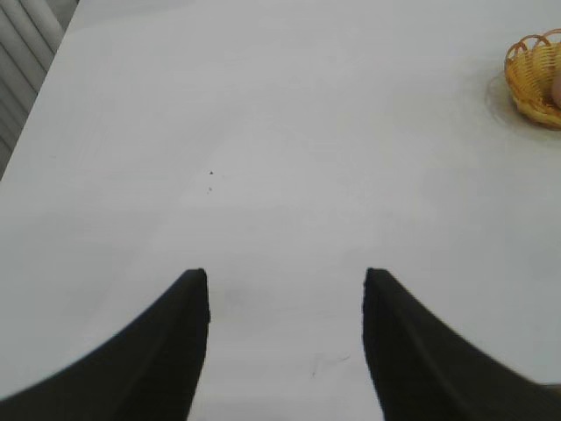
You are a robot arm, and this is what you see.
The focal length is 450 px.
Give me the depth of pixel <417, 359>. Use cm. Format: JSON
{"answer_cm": 8.1}
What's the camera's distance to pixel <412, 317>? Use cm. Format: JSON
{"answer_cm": 9.3}
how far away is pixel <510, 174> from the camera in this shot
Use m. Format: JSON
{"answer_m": 0.426}
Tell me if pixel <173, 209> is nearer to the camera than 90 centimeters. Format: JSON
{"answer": true}
